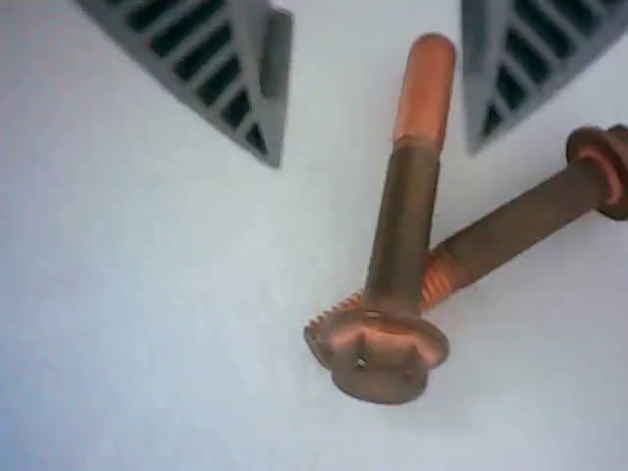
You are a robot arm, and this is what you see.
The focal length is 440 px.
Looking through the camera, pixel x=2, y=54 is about 21.4 cm away.
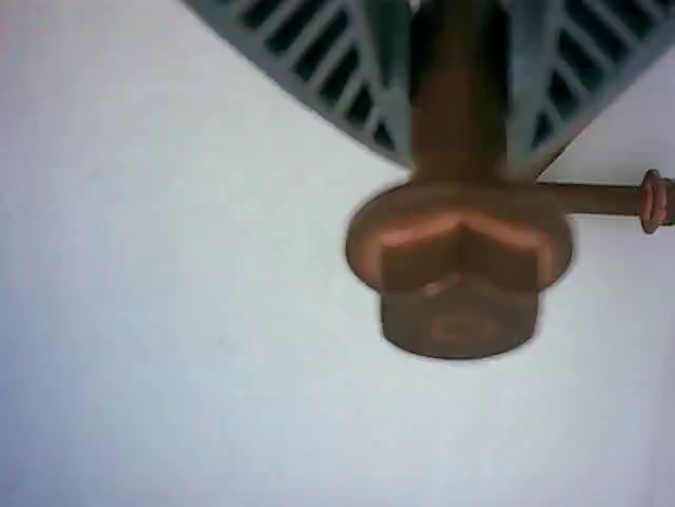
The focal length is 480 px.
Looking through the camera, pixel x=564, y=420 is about 28.7 cm away.
